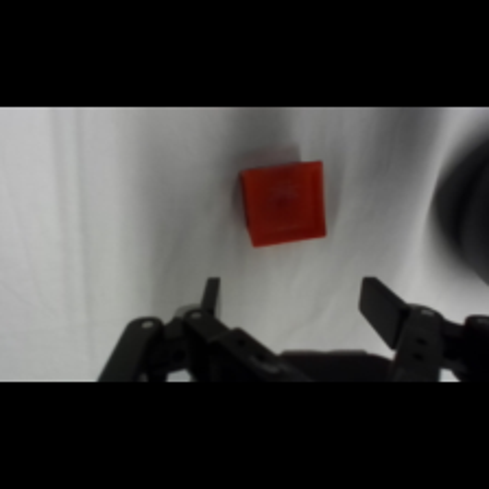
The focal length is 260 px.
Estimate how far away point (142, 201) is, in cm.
22.9
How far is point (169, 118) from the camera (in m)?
0.212
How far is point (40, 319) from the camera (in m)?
0.253
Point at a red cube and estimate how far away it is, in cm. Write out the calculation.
Pixel: (284, 201)
Opposite edges: (244, 209), (324, 198)
Span in the image = √((324 - 244)² + (209 - 198)²) = 81 px
Physical span ≈ 5.7 cm
Distance from the camera = focal length × physical span / span in the image = 260 × 5.7 / 81 = 18.3 cm
